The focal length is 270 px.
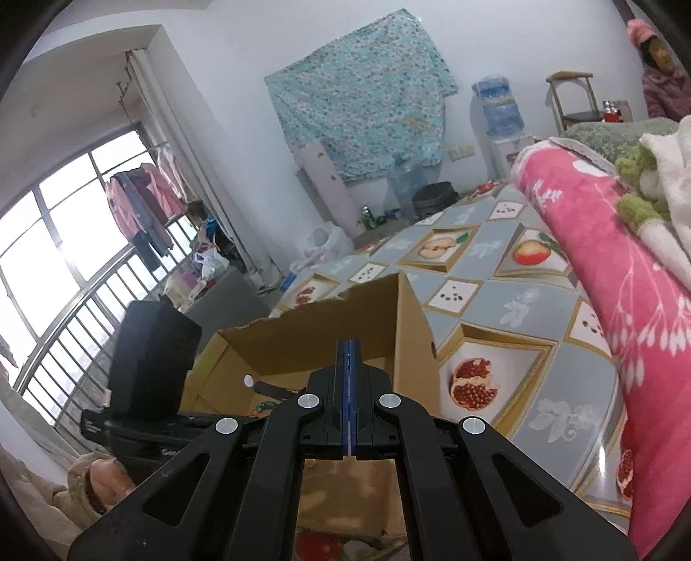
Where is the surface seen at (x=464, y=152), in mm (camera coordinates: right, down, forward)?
(767, -902, 1556)

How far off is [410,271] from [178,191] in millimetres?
2404

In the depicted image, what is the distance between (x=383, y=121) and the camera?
5.180 feet

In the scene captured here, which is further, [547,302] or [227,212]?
[227,212]

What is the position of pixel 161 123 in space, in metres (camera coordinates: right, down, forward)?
(-1.320, -1.104, 1.206)

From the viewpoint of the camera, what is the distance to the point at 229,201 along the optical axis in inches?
64.53

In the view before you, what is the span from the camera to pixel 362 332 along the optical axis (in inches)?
11.85

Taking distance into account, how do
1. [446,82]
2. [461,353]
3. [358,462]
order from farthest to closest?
[446,82] > [461,353] > [358,462]

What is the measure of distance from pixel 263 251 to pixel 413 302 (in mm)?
1802

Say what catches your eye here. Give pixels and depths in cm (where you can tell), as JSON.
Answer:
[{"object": "pink blanket", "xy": [605, 259]}, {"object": "tabletop", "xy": [518, 302], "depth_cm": 26.1}, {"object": "open cardboard box", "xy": [415, 337], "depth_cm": 21.1}]

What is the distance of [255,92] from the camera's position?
156.1 centimetres

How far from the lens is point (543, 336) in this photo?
208 mm

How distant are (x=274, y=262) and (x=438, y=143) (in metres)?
1.47

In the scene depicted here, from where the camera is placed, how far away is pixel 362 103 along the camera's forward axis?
1526 mm

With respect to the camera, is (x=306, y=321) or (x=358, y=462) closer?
(x=358, y=462)

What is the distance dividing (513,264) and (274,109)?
2.14m

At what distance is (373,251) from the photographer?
57.4 centimetres

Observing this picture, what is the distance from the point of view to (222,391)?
12.92 inches
